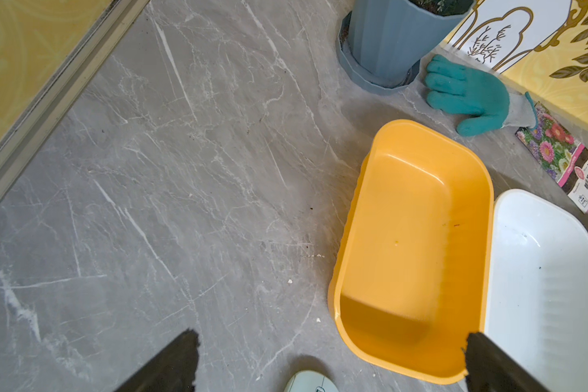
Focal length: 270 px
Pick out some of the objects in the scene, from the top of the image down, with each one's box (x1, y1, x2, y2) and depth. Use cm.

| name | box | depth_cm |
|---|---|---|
| teal gardening glove | [424, 54, 537, 136] | 42.5 |
| yellow plastic bin | [328, 120, 493, 384] | 33.3 |

